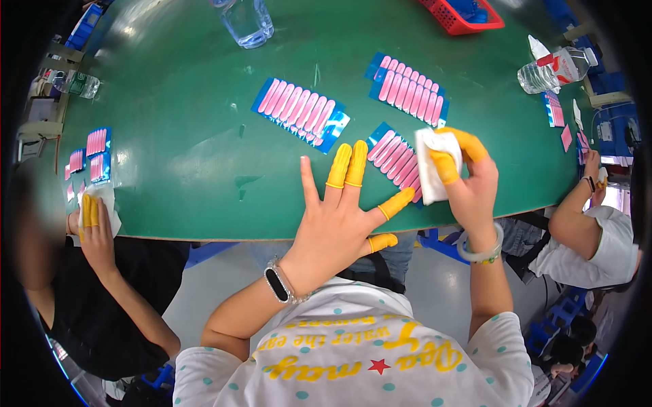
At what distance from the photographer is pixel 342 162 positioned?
8.67 inches

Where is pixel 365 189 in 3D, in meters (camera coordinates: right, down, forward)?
(0.045, -0.011, 0.262)

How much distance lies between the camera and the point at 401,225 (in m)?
0.27

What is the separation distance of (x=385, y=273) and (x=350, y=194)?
0.27 m

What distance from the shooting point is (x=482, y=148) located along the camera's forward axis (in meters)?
0.16

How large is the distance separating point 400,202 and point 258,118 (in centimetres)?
21.1

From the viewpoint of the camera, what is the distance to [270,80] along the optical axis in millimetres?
250

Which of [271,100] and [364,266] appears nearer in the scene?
[271,100]

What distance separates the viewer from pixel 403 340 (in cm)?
18.6

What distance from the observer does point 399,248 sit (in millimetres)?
455

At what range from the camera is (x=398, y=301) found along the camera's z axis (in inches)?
13.44

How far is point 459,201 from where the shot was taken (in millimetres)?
189

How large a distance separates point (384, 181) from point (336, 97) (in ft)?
0.42

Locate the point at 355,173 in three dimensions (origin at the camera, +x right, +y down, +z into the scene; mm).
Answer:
(28, -27, 229)

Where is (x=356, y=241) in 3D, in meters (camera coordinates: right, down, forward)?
(0.030, 0.050, 0.232)

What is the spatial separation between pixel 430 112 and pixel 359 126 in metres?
0.11

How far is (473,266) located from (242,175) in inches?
14.53

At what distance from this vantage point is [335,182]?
22.4 centimetres

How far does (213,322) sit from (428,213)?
368 mm
